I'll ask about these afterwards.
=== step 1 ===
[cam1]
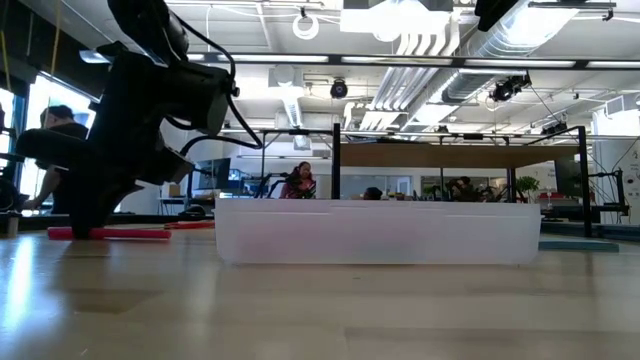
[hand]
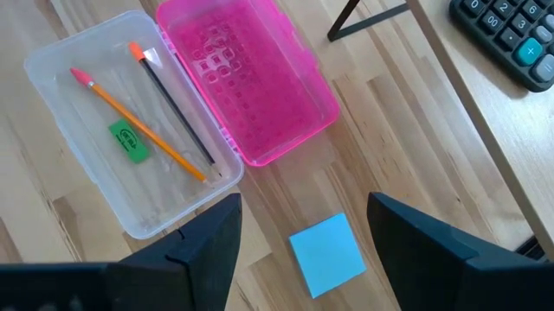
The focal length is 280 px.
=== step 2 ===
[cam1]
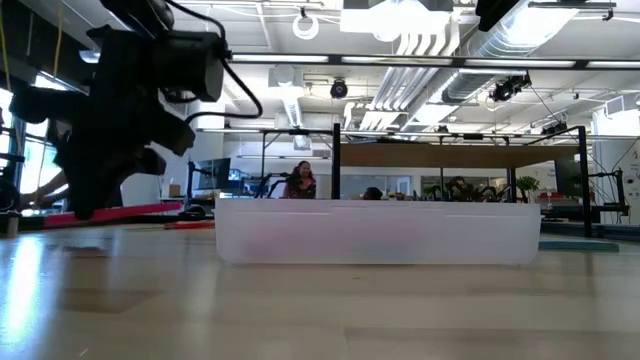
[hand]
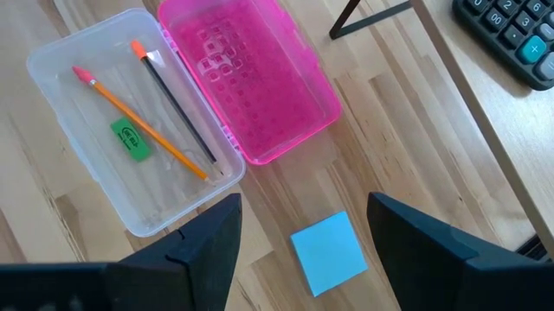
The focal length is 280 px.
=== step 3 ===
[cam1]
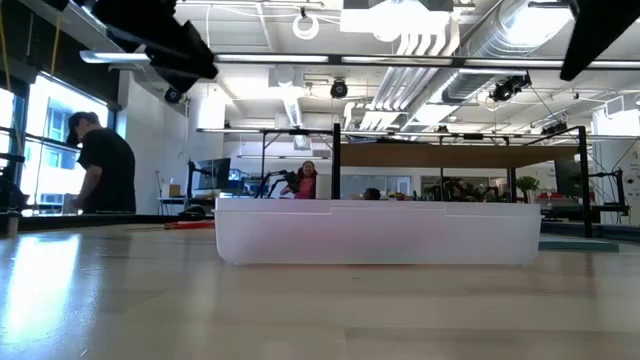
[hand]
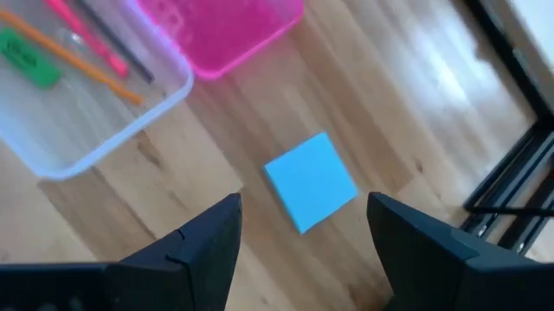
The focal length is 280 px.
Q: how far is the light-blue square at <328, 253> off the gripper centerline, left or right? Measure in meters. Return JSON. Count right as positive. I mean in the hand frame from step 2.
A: {"right_m": 0.048}
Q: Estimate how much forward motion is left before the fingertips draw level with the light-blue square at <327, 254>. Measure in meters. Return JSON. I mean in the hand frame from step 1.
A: {"value_m": 0.184}
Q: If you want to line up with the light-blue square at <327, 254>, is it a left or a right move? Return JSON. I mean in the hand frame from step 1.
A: {"value": "right"}
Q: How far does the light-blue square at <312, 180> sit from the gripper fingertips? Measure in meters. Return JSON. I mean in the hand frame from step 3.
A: {"value_m": 0.183}
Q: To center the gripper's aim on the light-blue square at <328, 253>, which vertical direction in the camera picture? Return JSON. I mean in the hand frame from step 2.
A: {"value": "down"}
